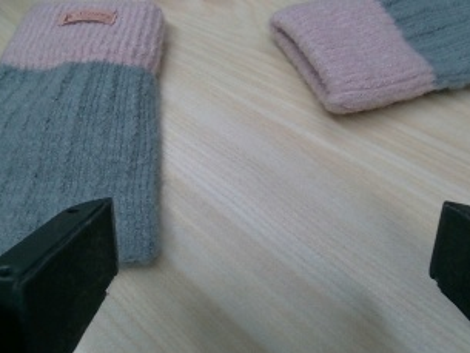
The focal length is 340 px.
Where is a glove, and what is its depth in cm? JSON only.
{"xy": [378, 51], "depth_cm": 16.2}
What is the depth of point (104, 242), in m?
0.08
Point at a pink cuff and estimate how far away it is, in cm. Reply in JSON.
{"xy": [68, 33], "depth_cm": 17.7}
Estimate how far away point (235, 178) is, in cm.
14.7
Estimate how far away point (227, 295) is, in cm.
12.2
